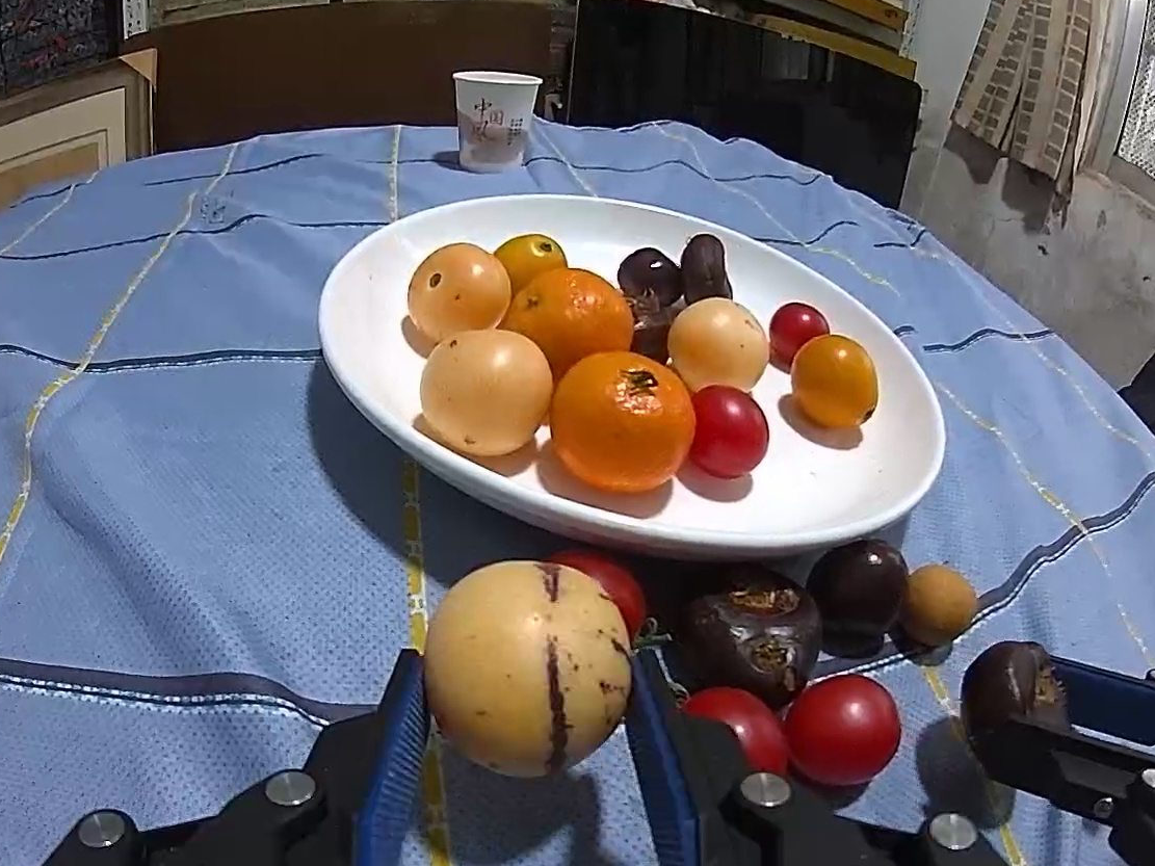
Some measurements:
Input: Which is closer: the white plate, the pale yellow fruit? Answer in a sentence.
Output: That's the pale yellow fruit.
Input: Can you estimate how wide the pale yellow fruit actually is? Tell me briefly.
Output: Close to 36 millimetres.
Input: Range to the blue cloth? Tell me briefly.
Output: Close to 163 millimetres.
